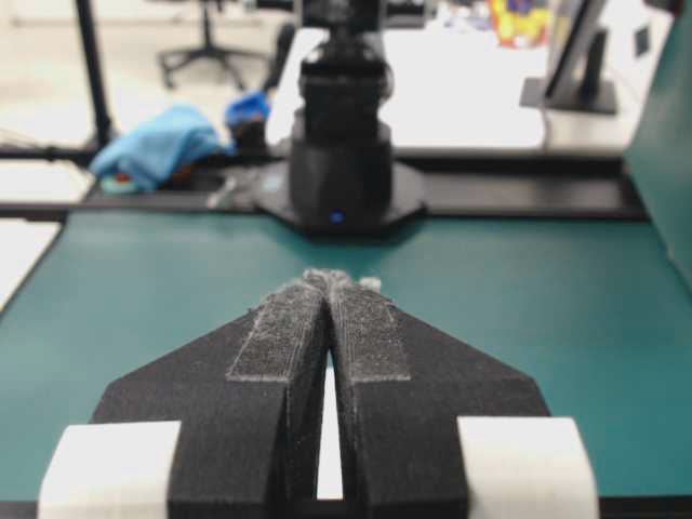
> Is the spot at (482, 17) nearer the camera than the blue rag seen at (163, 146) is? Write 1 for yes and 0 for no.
0
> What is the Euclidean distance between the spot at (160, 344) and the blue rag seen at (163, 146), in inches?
12.7
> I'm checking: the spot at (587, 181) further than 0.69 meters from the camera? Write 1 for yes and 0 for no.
1
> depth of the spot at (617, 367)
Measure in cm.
59.7
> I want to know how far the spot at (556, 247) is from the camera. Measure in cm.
77.6
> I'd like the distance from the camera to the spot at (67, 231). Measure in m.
0.760
